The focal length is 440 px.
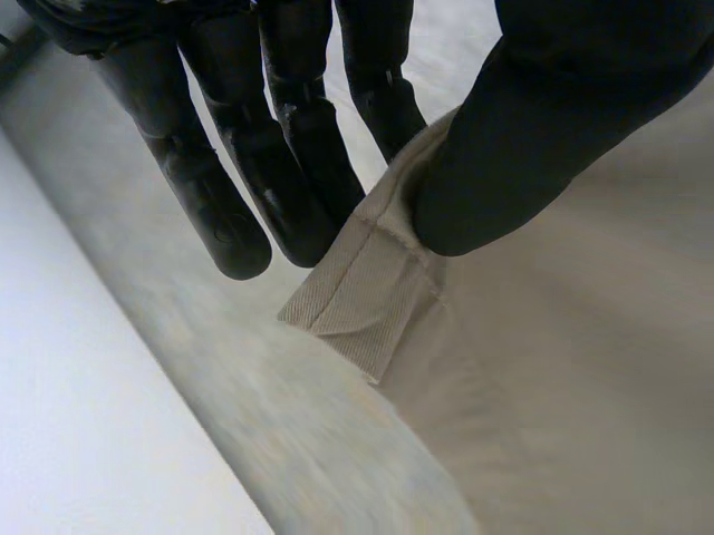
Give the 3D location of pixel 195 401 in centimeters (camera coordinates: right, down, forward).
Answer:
(-27.8, 22.4, 74.7)

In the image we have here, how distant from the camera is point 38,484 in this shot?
540mm

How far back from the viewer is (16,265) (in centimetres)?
77.9

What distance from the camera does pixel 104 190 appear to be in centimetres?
96.6

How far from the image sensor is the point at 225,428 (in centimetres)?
71.1

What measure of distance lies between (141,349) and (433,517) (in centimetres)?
57.6

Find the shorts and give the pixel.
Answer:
(558,390)

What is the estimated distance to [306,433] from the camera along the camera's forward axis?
2.166ft

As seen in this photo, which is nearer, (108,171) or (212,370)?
(212,370)

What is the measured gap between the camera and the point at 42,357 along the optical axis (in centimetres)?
67.4

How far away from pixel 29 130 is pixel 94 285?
0.584 meters

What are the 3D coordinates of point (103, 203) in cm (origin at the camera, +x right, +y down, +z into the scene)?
(-56.1, -15.0, 95.7)

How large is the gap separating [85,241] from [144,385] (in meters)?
0.404

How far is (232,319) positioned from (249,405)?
5.92 inches

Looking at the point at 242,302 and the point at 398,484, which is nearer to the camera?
the point at 398,484

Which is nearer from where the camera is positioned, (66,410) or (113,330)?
(66,410)

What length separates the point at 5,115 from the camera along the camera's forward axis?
1177 mm

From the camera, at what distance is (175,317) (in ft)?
2.646
